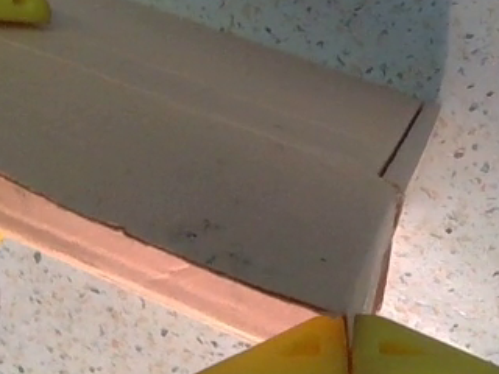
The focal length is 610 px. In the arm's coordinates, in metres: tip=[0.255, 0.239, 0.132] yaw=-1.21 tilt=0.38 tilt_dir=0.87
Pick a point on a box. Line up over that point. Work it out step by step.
Box: at (155, 165)
Where the gripper would land: (418, 178)
Error right in the image: about -0.034 m
Error up in the image: about 0.027 m
Image right, in the arm's axes = (cos(yaw), sin(yaw)) = (cos(-1.21), sin(-1.21)) = (0.353, -0.936)
Image up, in the arm's axes = (-sin(yaw), cos(yaw)) = (0.936, 0.353)
Move = error right * image right + error up * image up = -0.034 * (0.353, -0.936) + 0.027 * (0.936, 0.353) = (0.013, 0.041) m
Goal = tip + move = (0.255, 0.239) + (0.013, 0.041) = (0.268, 0.280) m
Length of the move = sqrt(0.013^2 + 0.041^2) = 0.043 m
Lined up already (within 0.02 m)? 0.043 >= 0.02, so no
